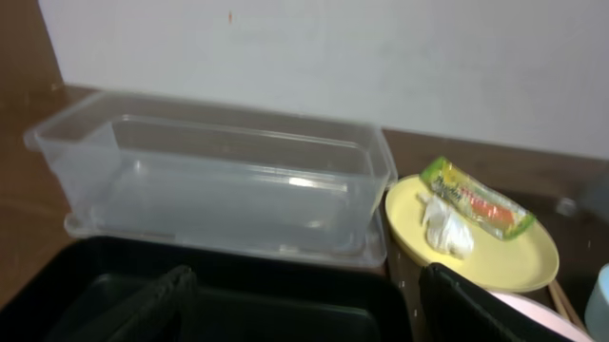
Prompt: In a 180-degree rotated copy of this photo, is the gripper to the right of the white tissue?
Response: Yes

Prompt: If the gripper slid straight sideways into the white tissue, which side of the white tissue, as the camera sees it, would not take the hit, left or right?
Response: Right

